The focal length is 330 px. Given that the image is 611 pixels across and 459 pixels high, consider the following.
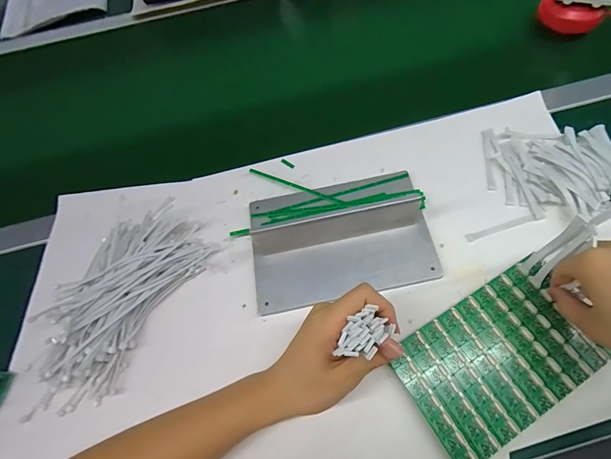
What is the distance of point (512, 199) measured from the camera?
37.0 cm

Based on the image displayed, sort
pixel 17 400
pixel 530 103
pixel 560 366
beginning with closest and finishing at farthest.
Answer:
pixel 560 366
pixel 17 400
pixel 530 103

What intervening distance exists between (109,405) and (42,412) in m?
0.07

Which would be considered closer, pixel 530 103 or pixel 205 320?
pixel 205 320

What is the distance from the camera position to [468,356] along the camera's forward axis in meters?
0.29

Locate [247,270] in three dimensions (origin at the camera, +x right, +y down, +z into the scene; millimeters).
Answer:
(-63, 47, 380)

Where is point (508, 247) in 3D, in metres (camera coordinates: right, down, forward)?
(0.230, 0.020, 0.348)

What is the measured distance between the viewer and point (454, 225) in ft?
1.21

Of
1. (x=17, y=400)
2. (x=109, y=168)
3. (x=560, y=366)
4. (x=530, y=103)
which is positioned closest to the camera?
(x=560, y=366)

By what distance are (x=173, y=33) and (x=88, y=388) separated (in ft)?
2.13

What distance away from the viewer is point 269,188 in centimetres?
42.3

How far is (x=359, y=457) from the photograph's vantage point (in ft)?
0.94

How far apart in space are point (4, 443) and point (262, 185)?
1.166 feet

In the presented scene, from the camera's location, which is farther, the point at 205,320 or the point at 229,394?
the point at 205,320

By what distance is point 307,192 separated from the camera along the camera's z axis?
1.329ft

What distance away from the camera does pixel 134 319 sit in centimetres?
36.0

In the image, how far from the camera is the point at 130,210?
1.383 feet

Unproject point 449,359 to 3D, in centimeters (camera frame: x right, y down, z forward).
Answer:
(13.5, 12.1, 29.2)

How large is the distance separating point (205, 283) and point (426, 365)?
24.7 cm

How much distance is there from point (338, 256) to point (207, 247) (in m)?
0.15

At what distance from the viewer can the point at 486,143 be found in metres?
0.40

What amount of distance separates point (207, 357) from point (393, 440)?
0.640ft

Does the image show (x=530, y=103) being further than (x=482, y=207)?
Yes
